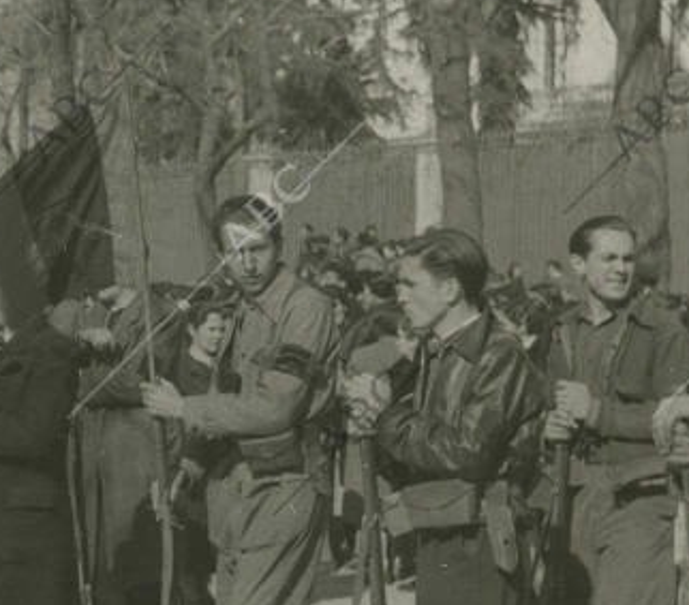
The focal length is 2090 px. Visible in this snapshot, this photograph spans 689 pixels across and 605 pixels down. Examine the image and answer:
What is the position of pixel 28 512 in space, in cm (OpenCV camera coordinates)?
(-101, 67, 670)

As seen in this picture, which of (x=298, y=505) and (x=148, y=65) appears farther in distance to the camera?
(x=148, y=65)

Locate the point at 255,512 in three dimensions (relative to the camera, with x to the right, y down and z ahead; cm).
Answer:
(-25, 58, 580)

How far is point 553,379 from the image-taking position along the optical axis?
21.3 ft

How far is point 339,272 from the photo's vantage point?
31.8 ft

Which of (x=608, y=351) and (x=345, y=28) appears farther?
(x=345, y=28)

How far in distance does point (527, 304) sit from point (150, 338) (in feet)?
8.93

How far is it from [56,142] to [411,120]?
4.33 m

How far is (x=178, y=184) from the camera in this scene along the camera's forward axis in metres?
10.4

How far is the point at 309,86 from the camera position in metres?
11.3

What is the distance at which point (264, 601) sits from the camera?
5.76 meters

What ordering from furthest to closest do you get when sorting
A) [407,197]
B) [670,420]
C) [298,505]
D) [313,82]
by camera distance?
[313,82] > [407,197] > [298,505] > [670,420]

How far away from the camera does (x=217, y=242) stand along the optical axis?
6.11m

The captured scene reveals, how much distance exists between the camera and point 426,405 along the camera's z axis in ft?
17.4

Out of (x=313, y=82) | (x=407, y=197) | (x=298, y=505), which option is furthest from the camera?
(x=313, y=82)

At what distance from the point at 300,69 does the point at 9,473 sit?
5017mm

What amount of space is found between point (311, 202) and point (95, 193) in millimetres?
3641

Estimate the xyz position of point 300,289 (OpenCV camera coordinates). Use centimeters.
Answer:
(-12, -4, 588)

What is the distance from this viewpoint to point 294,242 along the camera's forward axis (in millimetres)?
9947

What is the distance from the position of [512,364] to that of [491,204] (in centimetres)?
407

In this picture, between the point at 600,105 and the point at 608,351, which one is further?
the point at 600,105

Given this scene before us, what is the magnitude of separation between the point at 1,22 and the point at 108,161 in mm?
7676

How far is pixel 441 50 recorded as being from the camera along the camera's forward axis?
27.0 ft
